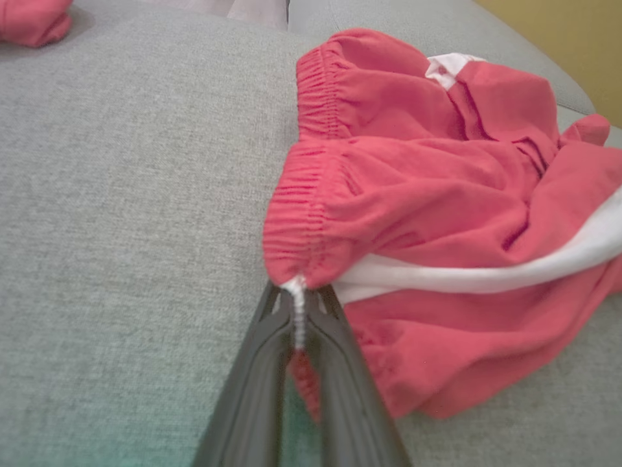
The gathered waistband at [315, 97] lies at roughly 145 mm from the camera.
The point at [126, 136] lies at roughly 137 mm from the camera.
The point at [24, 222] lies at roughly 101 mm from the camera.
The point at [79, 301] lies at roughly 91 mm from the camera.
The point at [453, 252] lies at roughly 103 mm from the camera.
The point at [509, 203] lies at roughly 118 mm from the camera.
